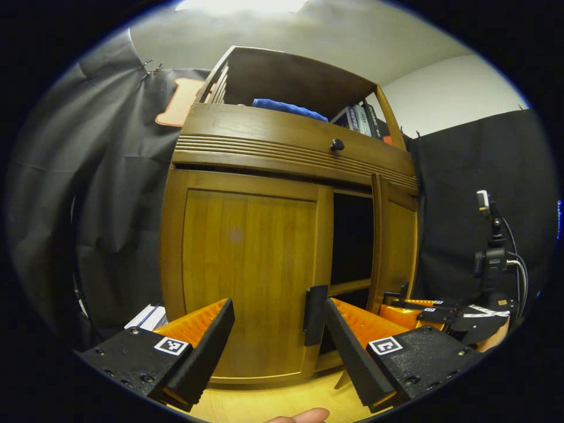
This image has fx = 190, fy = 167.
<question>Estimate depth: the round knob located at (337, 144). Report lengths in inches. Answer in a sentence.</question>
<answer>Judging by eye, the round knob located at (337, 144) is 12.2 in from the camera.</answer>
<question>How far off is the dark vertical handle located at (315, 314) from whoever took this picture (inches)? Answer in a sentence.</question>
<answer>From the lens, the dark vertical handle located at (315, 314) is about 9.6 in away.</answer>
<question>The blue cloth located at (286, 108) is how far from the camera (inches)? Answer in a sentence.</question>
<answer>The blue cloth located at (286, 108) has a depth from the camera of 13.4 in.</answer>
